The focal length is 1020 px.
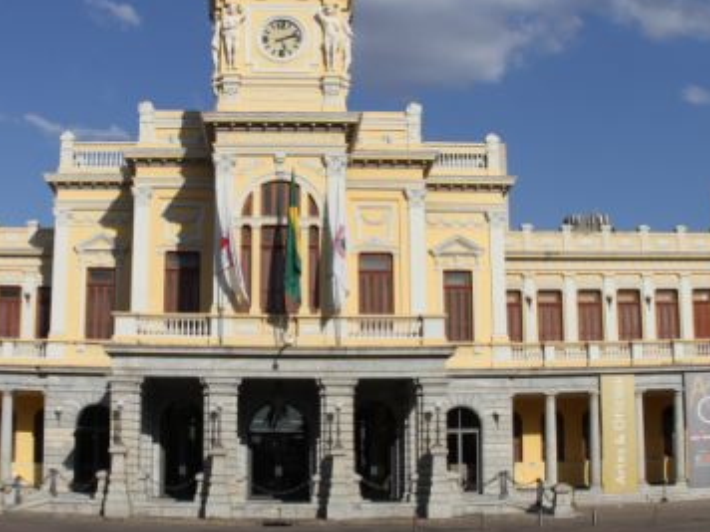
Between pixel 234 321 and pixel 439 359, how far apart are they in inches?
273

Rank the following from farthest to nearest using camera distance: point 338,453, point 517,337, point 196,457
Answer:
1. point 517,337
2. point 196,457
3. point 338,453

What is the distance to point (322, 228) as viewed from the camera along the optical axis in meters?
35.5

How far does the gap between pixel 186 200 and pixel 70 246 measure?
6086mm

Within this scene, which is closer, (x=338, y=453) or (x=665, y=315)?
(x=338, y=453)

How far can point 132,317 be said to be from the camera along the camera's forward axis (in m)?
34.0

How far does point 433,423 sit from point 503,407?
7.19m

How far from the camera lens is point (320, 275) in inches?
1384

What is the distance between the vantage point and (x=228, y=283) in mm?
34213

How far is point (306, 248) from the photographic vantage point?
35515 millimetres

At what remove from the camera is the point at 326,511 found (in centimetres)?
3247

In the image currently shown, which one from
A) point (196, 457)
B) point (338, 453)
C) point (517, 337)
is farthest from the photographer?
point (517, 337)

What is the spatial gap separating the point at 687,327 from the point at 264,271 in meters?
22.0

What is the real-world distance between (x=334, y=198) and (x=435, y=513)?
35.8ft

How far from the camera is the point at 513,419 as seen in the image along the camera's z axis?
44.6m

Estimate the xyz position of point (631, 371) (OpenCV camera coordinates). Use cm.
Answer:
(1133, 432, 4330)

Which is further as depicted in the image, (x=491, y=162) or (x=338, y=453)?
(x=491, y=162)

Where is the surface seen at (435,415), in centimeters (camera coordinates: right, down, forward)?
(265, 495, 3452)

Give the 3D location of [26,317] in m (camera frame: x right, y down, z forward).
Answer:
(-14.72, 2.33, 45.10)

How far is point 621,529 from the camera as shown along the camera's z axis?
1171 inches

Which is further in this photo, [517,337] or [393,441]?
[517,337]

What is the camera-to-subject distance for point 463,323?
42.2 metres

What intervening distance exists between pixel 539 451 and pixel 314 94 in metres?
18.6
